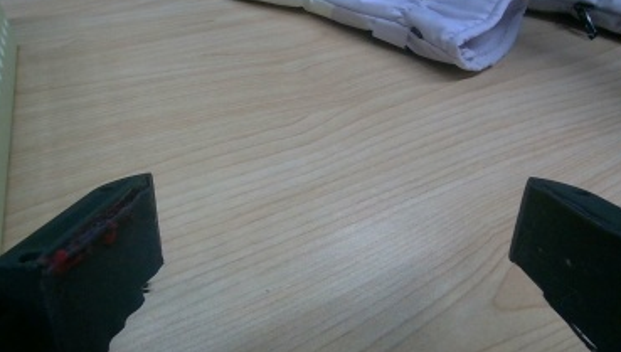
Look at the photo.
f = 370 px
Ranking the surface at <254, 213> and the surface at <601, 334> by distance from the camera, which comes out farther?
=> The farther one is the surface at <254, 213>.
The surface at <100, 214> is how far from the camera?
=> I'd estimate 0.066m.
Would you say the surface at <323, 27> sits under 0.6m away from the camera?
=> Yes
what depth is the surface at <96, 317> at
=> The camera is 0.063m from the surface at <96, 317>.
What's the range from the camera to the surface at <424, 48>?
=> It's 0.248m away.
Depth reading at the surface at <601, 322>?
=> I'd say 0.069m.
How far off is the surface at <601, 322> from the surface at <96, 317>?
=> That's roughly 0.092m.
